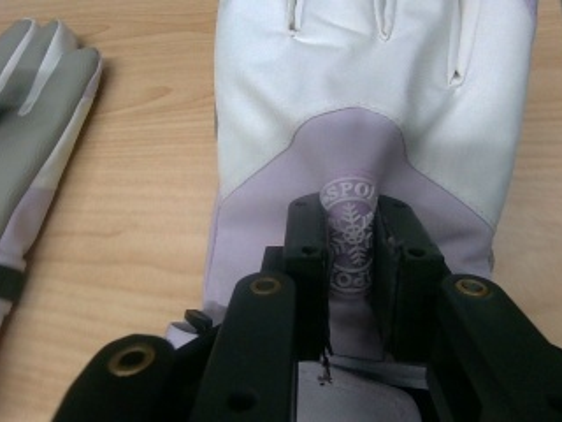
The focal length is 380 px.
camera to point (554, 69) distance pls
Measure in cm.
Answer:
The photo places point (554, 69) at a depth of 18.2 cm.
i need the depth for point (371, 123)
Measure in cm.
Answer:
From where the picture was taken, point (371, 123) is about 9.6 cm away.
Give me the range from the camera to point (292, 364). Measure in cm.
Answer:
The distance from the camera to point (292, 364) comes out to 5.3 cm.
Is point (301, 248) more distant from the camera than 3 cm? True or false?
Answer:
true
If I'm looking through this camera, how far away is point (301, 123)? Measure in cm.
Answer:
The distance between the lens and point (301, 123) is 10.2 cm.
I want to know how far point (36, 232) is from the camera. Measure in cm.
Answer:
Point (36, 232) sits 20.9 cm from the camera.
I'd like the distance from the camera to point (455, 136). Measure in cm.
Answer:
From the lens, point (455, 136) is about 10.7 cm away.
